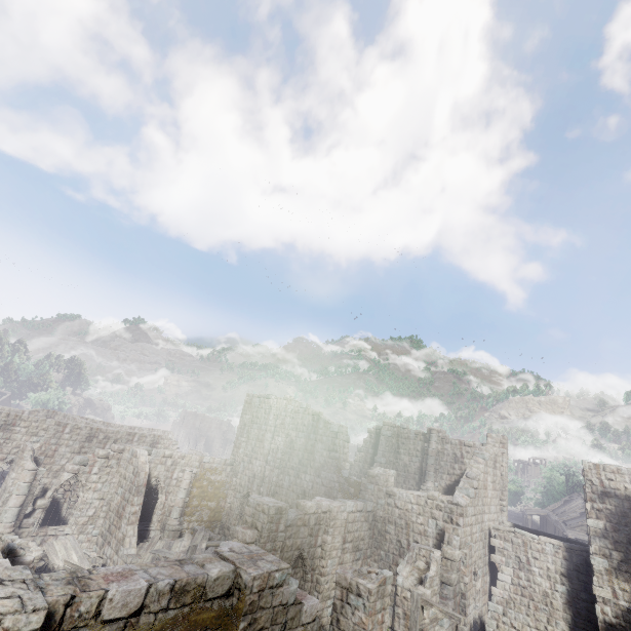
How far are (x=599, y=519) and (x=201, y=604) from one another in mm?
21683

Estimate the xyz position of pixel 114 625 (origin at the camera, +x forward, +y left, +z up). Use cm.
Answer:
(502, 306, -477)

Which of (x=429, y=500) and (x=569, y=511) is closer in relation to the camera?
(x=429, y=500)

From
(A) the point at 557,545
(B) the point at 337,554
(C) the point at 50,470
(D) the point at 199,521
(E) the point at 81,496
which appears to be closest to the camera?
(B) the point at 337,554

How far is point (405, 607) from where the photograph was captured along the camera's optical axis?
13.0 metres

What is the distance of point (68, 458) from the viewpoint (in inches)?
919

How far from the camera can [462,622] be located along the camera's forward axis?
30.6 feet

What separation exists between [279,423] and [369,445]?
10.3m

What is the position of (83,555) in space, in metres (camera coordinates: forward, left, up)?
(18.41, 12.91, -13.56)

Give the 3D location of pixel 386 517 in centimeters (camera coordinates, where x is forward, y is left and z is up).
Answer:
(2011, -437, -1261)

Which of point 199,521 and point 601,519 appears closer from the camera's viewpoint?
point 601,519

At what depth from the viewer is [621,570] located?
53.8ft

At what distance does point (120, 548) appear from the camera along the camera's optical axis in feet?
61.6

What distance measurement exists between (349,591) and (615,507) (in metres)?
16.7

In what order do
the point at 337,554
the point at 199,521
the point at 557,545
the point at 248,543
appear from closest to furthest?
the point at 248,543, the point at 337,554, the point at 557,545, the point at 199,521

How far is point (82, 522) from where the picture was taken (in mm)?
20486

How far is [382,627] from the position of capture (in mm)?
10076

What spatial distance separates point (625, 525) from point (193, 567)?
874 inches

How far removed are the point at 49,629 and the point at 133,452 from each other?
2039cm

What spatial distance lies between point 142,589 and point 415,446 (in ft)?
93.1

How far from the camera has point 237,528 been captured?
13.3 m

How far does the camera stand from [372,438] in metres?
32.6

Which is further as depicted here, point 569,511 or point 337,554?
point 569,511
